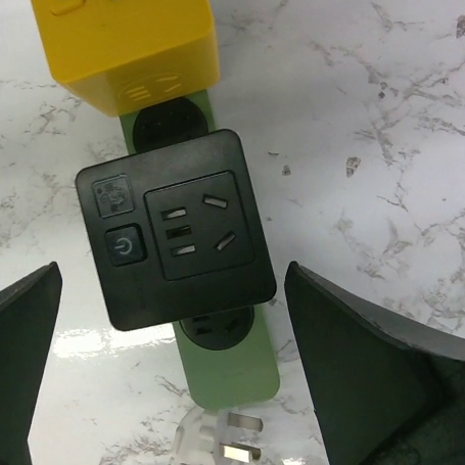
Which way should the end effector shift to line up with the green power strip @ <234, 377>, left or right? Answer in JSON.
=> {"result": "right"}
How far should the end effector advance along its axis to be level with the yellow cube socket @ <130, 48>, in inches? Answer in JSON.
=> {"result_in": 2.0}
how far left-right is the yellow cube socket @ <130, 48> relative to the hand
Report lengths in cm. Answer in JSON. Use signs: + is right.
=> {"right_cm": -1.4}
